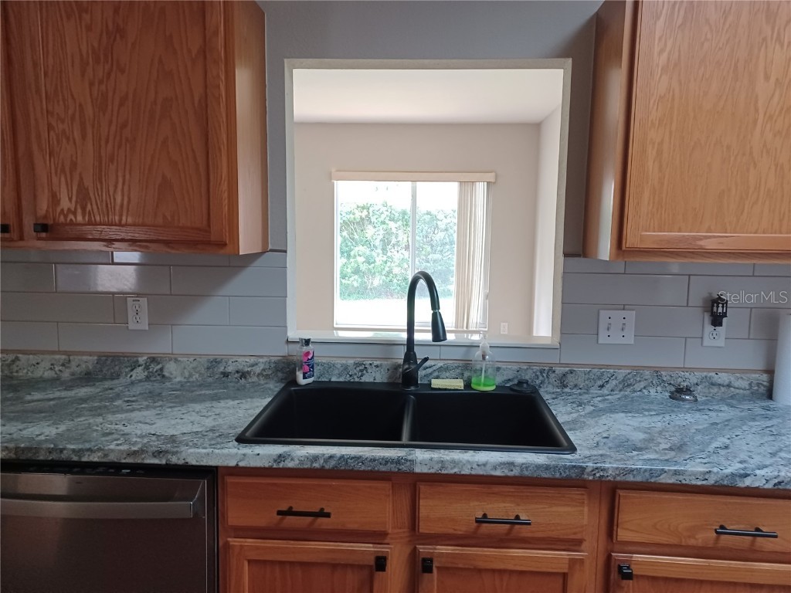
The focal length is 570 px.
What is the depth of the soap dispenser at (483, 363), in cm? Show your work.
Edge pixels: (483, 336), (483, 391)
Physical span ≈ 18.3 cm
Apparent span = 391 - 336 = 55 px
Distance from the camera = focal length · physical span / apparent span = 570 · 18.3 / 55 = 189.7 cm
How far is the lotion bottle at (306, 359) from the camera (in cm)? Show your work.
Edge pixels: (306, 338), (304, 385)
Physical span ≈ 15.7 cm
Apparent span = √((306 - 304)² + (385 - 338)²) = 47 px
Distance from the camera = focal length · physical span / apparent span = 570 · 15.7 / 47 = 190.4 cm
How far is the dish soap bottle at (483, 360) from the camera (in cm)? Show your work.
Edge pixels: (483, 337), (483, 391)
Physical span ≈ 18.0 cm
Apparent span = 391 - 337 = 54 px
Distance from the camera = focal length · physical span / apparent span = 570 · 18.0 / 54 = 190.0 cm
